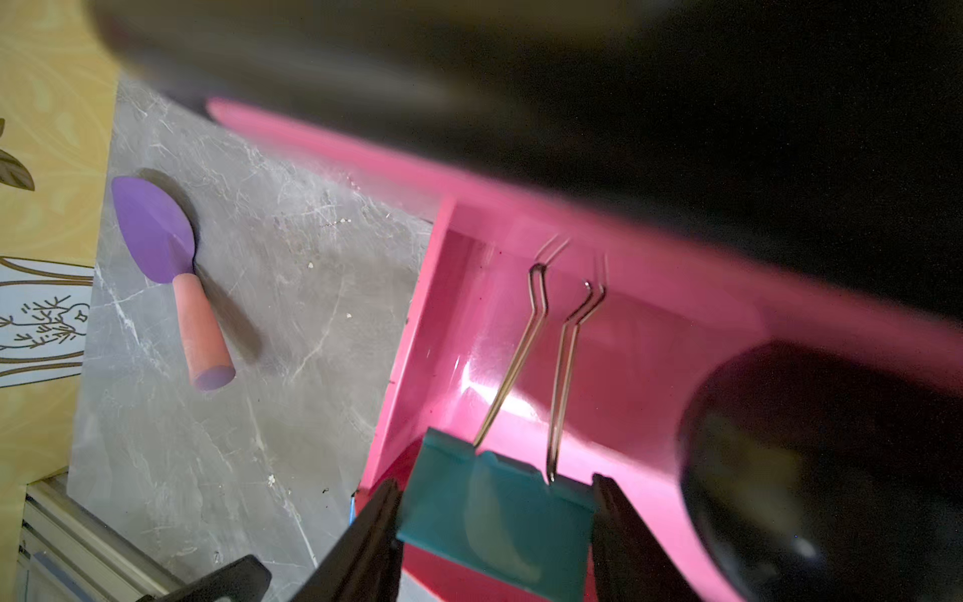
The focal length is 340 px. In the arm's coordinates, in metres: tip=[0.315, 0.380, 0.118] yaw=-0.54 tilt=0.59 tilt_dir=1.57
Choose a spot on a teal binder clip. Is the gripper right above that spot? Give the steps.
Teal binder clip: pixel (490, 494)
Spot straight below the gripper: (492, 495)
Error right in the picture ≈ 0.003 m
Error up in the picture ≈ 0.005 m
Picture right, in the arm's axes = (cos(yaw), sin(yaw)) = (cos(-0.54), sin(-0.54)) = (0.858, -0.514)
Picture up, in the arm's axes = (-sin(yaw), cos(yaw)) = (0.514, 0.858)
Move = error right * picture right + error up * picture up = 0.003 * (0.858, -0.514) + 0.005 * (0.514, 0.858) = (0.005, 0.003) m
New position = tip + move = (0.315, 0.380) + (0.005, 0.003) = (0.320, 0.383) m
Length of the move = sqrt(0.005^2 + 0.003^2) = 0.006 m
Lined up (within 0.02 m)? 0.006 < 0.02, so yes
